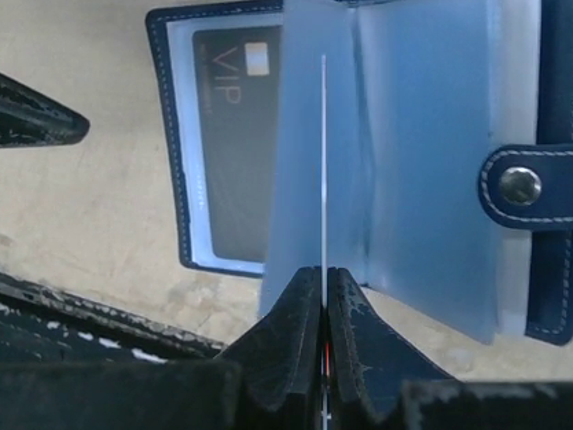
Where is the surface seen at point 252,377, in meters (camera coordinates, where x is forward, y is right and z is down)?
(0.080, -0.004, 0.021)

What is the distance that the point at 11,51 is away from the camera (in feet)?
0.888

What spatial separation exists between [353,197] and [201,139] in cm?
6.7

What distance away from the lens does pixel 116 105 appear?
0.252 m

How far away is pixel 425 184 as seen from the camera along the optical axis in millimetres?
173

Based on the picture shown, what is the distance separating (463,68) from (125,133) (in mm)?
151

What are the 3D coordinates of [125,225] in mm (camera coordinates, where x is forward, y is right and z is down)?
(268, -70, 4)

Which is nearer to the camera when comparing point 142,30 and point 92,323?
point 142,30

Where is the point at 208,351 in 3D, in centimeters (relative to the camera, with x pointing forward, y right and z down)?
(26.5, -3.3, 5.8)

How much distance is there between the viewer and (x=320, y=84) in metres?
0.184

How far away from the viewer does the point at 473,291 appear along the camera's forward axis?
165 millimetres

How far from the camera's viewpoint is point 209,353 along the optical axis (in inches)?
10.45

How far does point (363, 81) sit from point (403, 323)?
9.1cm

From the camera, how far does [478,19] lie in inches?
5.87

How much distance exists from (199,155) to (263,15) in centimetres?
5.8

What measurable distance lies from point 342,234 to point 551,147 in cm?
7.1

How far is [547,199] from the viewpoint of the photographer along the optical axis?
0.142 metres

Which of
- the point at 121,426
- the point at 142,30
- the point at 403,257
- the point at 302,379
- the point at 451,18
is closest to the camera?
the point at 121,426

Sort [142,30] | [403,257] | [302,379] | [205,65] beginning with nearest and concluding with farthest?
[302,379] < [403,257] < [205,65] < [142,30]

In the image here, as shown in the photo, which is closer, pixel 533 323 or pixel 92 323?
pixel 533 323

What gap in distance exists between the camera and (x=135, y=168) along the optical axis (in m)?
0.256

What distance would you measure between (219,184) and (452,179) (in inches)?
3.69

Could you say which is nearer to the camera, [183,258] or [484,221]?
[484,221]
